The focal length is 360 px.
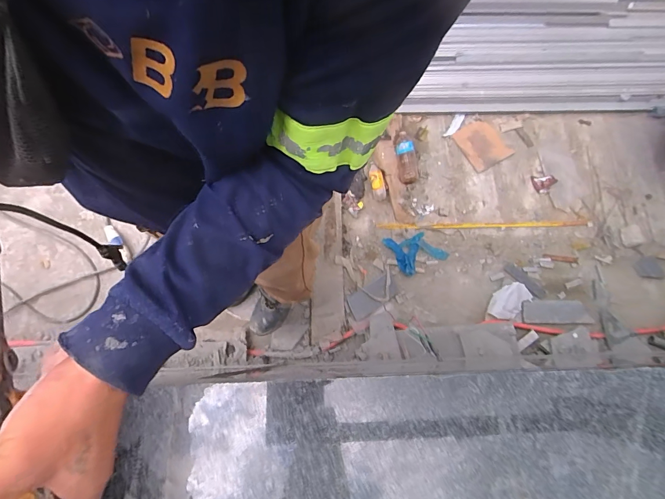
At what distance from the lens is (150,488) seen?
0.266m

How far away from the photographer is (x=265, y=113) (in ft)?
0.734

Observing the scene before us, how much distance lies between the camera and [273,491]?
0.267 m

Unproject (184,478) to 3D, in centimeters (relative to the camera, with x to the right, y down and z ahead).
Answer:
(-11.1, 17.1, 26.8)

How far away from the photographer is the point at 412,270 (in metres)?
1.460

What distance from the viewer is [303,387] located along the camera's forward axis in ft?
0.947

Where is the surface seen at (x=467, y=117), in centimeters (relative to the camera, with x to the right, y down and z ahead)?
(64.7, -63.5, 172.1)

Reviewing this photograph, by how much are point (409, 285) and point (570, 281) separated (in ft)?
2.083

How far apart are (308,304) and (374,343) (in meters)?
0.304

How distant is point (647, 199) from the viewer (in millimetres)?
1434

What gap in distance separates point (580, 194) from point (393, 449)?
5.410 feet

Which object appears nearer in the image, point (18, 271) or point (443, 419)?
point (443, 419)

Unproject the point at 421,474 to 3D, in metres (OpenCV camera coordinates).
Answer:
(0.067, 0.170, 0.271)

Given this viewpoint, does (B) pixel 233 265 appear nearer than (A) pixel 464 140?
Yes

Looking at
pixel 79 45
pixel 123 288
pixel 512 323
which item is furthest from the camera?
pixel 512 323

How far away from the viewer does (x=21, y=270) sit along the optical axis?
1.461 metres

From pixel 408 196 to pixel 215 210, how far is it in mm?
1404

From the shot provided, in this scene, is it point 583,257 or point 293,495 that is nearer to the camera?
point 293,495

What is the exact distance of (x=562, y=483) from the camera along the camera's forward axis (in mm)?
269

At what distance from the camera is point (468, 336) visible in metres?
1.299

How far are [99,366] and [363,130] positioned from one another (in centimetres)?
22.7

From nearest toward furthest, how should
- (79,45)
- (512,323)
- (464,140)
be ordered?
1. (79,45)
2. (512,323)
3. (464,140)

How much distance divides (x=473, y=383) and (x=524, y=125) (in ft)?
5.848
